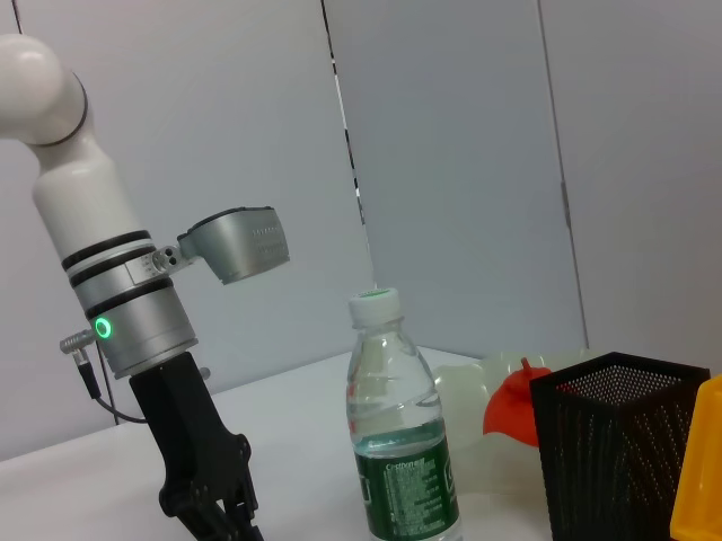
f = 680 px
The distance from the camera to the bottle at (x=399, y=440) is 0.41m.
The camera's distance to pixel (x=221, y=125) is greater than its distance to the pen holder at (x=614, y=451) by 0.57m.
A straight line from the pen holder at (x=614, y=451) to pixel (x=478, y=500) would be 0.17m long.
